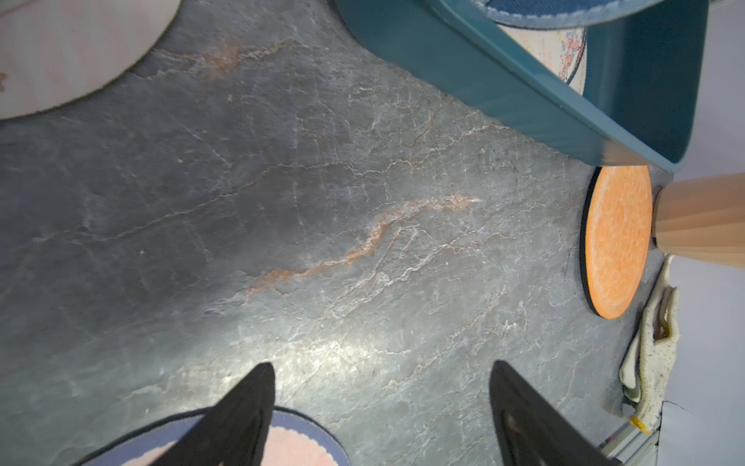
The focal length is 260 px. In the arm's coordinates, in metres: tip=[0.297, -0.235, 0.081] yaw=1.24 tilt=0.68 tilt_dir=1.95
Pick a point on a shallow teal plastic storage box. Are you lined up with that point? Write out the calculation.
Shallow teal plastic storage box: pixel (420, 26)
Spot straight below the gripper: (315, 319)
Error right in the image ≈ 0.027 m
Error up in the image ≈ 0.130 m
Image right, in the arm's axes = (cos(yaw), sin(yaw)) = (cos(1.24), sin(1.24)) = (0.325, 0.946)
Image up, in the arm's axes = (-sin(yaw), cos(yaw)) = (-0.946, 0.325)
Move = error right * image right + error up * image up = 0.027 * (0.325, 0.946) + 0.130 * (-0.946, 0.325) = (-0.114, 0.068) m
Goal = tip + move = (0.297, -0.235) + (-0.114, 0.068) = (0.183, -0.167) m
Distance to move = sqrt((-0.114)^2 + 0.068^2) = 0.133 m
Lined up (within 0.02 m)? 0.133 >= 0.02, so no
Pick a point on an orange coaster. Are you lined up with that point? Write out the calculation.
Orange coaster: pixel (617, 217)
Spot straight below the gripper: (315, 319)
Error right in the image ≈ 0.390 m
Error up in the image ≈ 0.055 m
Image right, in the arm's axes = (cos(yaw), sin(yaw)) = (cos(1.24), sin(1.24)) = (0.325, 0.946)
Image up, in the arm's axes = (-sin(yaw), cos(yaw)) = (-0.946, 0.325)
Move = error right * image right + error up * image up = 0.390 * (0.325, 0.946) + 0.055 * (-0.946, 0.325) = (0.075, 0.387) m
Goal = tip + move = (0.297, -0.235) + (0.075, 0.387) = (0.372, 0.152) m
Distance to move = sqrt(0.075^2 + 0.387^2) = 0.394 m
Lined up (within 0.02 m)? 0.394 >= 0.02, so no
